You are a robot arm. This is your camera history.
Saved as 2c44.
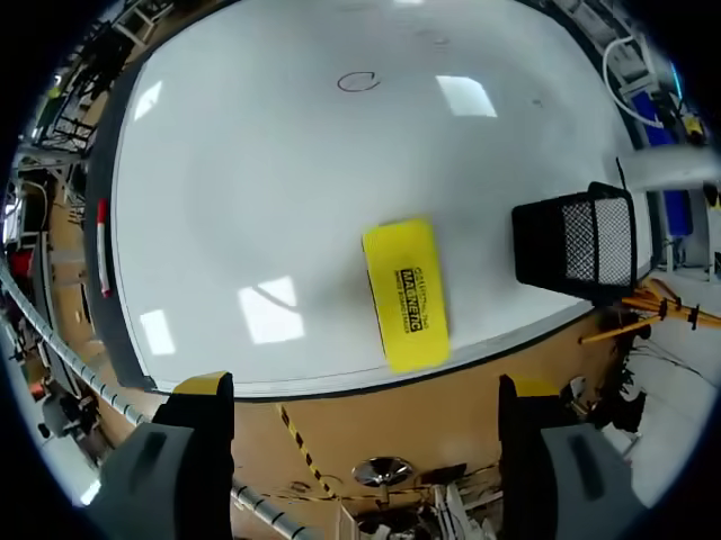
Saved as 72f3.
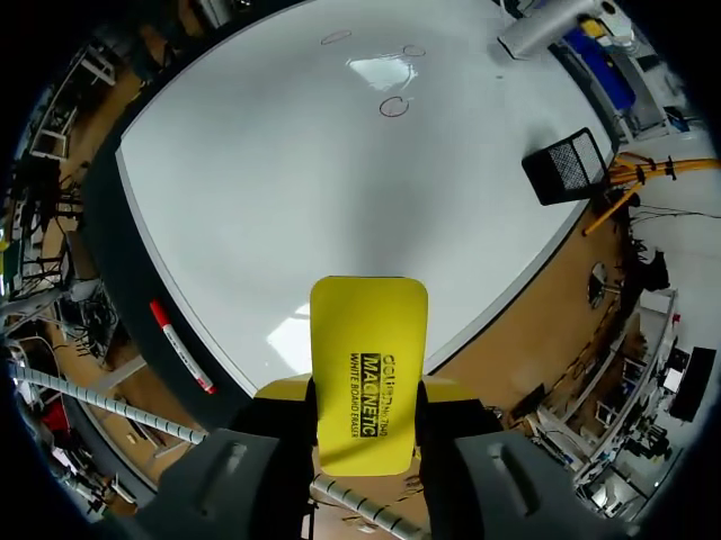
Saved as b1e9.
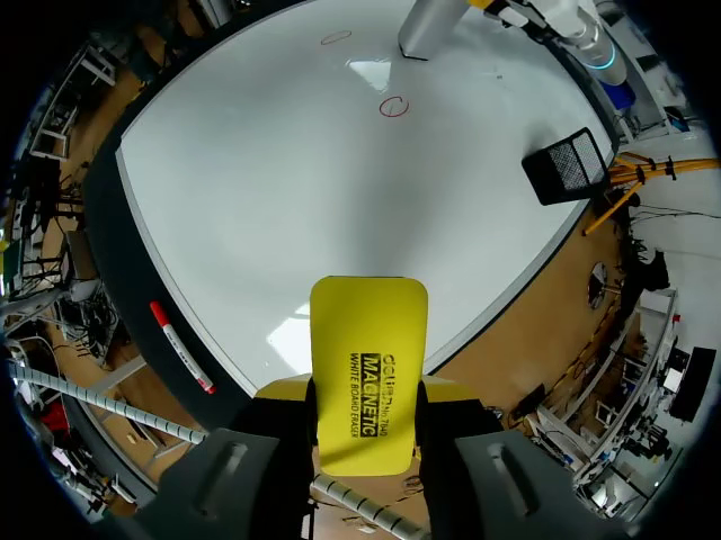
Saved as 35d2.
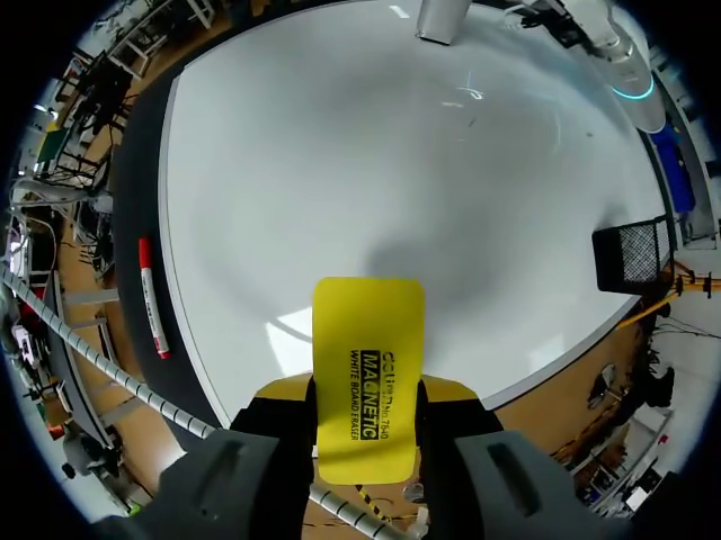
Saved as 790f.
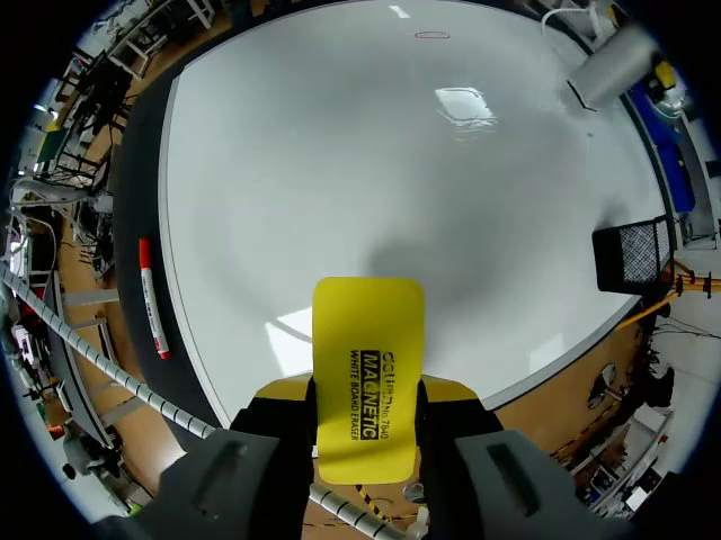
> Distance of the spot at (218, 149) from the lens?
18.6 centimetres
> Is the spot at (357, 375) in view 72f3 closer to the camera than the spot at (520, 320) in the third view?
Yes
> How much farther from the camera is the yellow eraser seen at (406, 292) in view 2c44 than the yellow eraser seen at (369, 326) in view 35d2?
6.7 centimetres
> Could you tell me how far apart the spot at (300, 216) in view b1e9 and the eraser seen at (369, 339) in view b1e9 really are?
17.9 centimetres
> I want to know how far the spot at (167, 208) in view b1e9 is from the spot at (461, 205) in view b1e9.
35.9 centimetres
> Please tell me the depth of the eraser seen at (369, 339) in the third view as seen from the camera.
8.8 centimetres
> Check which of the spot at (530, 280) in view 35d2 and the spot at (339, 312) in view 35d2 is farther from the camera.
The spot at (530, 280) in view 35d2
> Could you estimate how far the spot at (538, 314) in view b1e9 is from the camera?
119.1 centimetres
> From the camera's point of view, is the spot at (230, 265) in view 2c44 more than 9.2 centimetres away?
Yes
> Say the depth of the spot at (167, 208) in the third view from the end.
21.2 centimetres
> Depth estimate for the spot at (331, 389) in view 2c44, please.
19.8 centimetres
